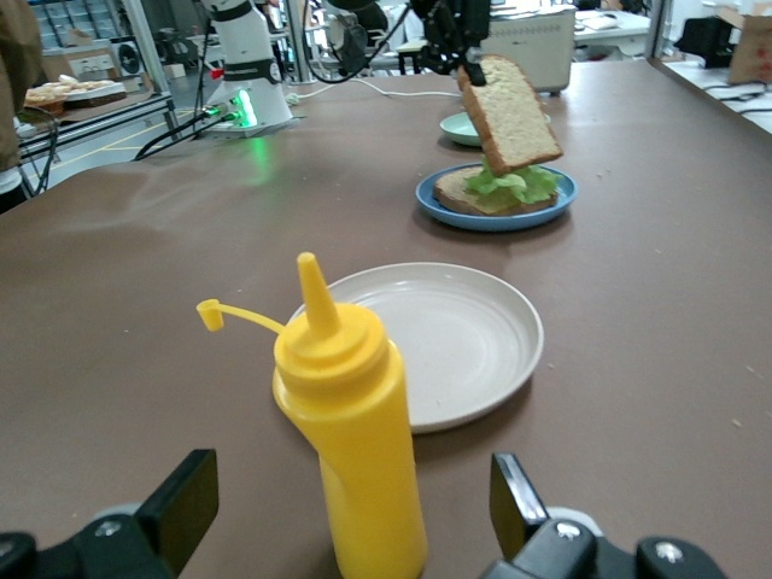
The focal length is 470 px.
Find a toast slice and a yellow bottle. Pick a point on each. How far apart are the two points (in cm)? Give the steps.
Toast slice: pixel (504, 111), depth ≈ 55.3 cm
Yellow bottle: pixel (339, 379), depth ≈ 14.2 cm
Difference across the image ≈ 28.5 cm
Depth difference = 55.3 - 14.2 = 41.1 cm
Distance = sqrt(difference across the image^2 + depth difference^2) = sqrt(28.5^2 + 41.1^2) = 50.0 cm
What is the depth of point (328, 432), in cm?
15.2
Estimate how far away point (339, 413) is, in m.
0.148
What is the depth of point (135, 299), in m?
0.489
